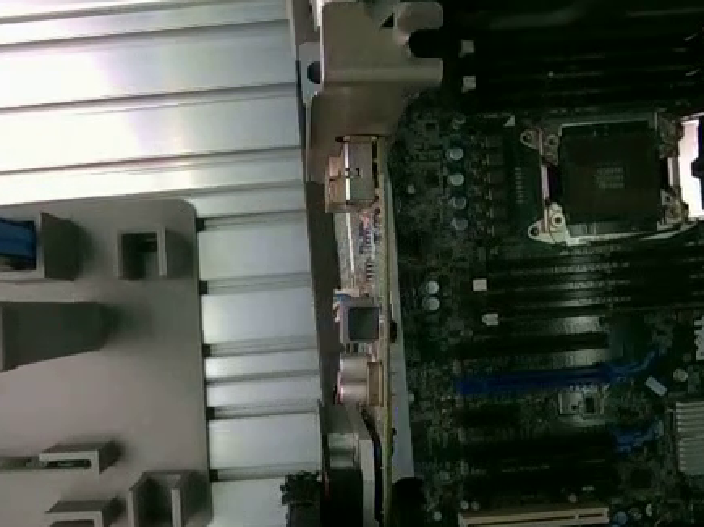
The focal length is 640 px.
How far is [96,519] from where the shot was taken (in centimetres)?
35.7

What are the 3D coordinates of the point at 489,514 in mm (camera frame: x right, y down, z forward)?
(81, 149, 370)

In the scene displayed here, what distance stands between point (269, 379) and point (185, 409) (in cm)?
5.6

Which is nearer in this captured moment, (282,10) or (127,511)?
(127,511)

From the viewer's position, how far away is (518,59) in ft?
1.27

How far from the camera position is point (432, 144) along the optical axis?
0.39 m

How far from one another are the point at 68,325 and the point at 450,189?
231mm

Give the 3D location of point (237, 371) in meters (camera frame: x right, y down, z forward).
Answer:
(-0.072, 0.068, 0.395)

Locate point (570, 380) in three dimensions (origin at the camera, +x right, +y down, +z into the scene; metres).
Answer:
(0.130, 0.070, 0.383)

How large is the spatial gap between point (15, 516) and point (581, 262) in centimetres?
38.3

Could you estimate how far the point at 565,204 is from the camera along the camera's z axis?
386mm

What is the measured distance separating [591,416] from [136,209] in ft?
1.00

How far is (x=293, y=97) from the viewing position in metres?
0.40

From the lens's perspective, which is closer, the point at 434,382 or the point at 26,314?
the point at 26,314

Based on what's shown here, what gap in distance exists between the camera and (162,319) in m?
0.39

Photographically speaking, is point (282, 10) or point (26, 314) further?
point (282, 10)

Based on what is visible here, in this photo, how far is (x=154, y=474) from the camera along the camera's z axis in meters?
0.38

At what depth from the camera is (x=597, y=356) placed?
0.38 metres

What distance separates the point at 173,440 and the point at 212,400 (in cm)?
3.5

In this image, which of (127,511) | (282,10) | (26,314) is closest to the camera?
(26,314)

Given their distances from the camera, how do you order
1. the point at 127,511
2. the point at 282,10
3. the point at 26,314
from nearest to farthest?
the point at 26,314 → the point at 127,511 → the point at 282,10

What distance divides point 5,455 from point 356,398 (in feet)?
1.05

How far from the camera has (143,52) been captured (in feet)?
1.32
